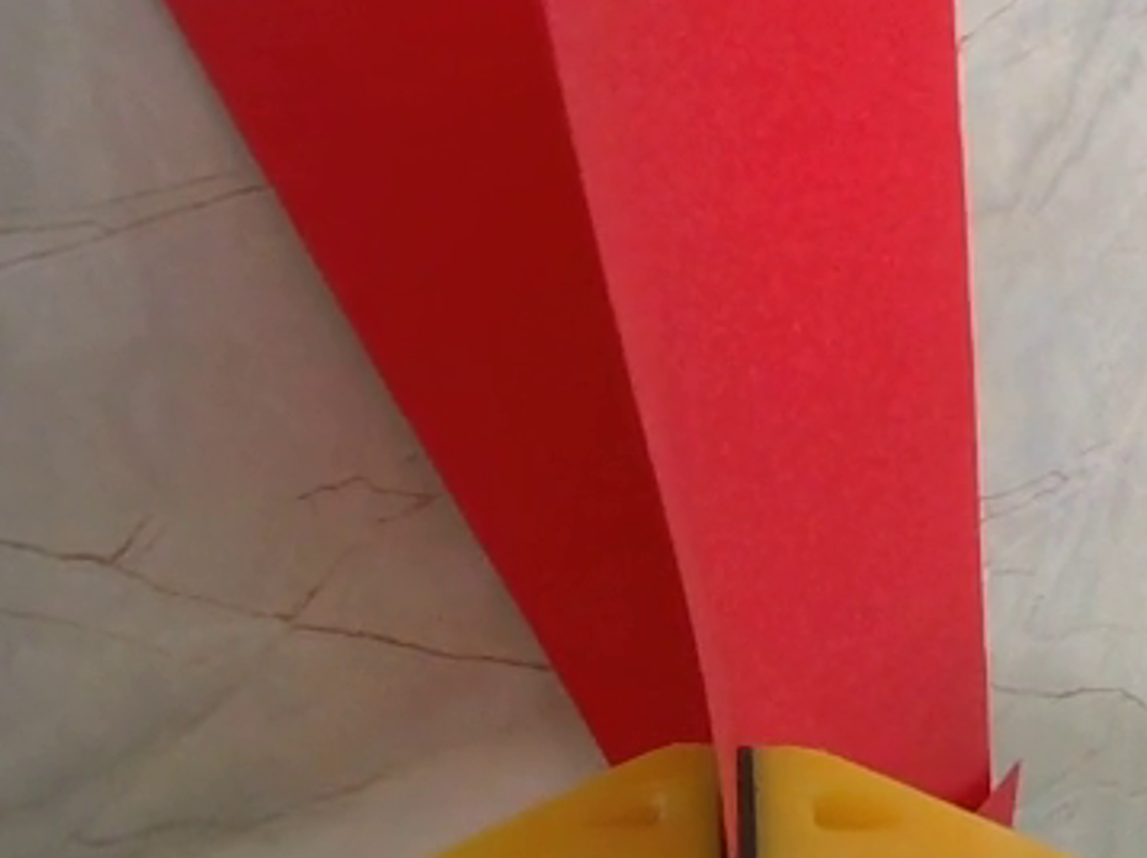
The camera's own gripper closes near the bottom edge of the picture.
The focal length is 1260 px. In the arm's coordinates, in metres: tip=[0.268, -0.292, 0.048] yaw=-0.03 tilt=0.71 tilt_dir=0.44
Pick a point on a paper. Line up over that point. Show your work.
Paper: at (603, 139)
Where the gripper would land: (541, 685)
Error right in the image ≈ 0.006 m
Error up in the image ≈ 0.049 m
Image right, in the arm's axes = (cos(yaw), sin(yaw)) = (cos(-0.03), sin(-0.03)) = (1.000, -0.030)
Image up, in the arm's axes = (-sin(yaw), cos(yaw)) = (0.030, 1.000)
Move = error right × image right + error up × image up = 0.006 × (1.000, -0.030) + 0.049 × (0.030, 1.000) = (0.007, 0.049) m
Target = tip + move = (0.268, -0.292) + (0.007, 0.049) = (0.275, -0.243) m
Distance to move = √(0.007² + 0.049²) = 0.049 m
Already lined up (within 0.02 m)? 0.049 ≥ 0.02, so no
